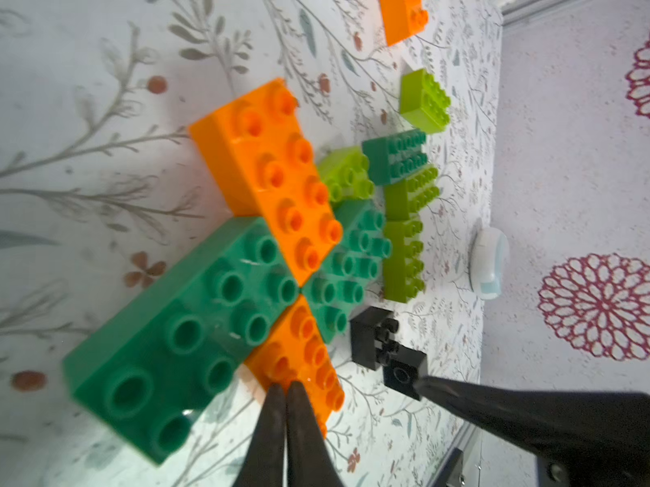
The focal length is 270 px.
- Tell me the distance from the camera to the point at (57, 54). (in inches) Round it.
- The point at (57, 54) sits about 3 inches away.
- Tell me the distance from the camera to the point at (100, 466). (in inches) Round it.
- The point at (100, 466) sits about 3 inches away.
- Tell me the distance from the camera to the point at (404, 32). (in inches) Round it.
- The point at (404, 32) sits about 8 inches away.
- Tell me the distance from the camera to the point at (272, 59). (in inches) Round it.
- The point at (272, 59) sits about 5 inches away.
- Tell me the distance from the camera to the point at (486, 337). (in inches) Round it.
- The point at (486, 337) sits about 26 inches away.
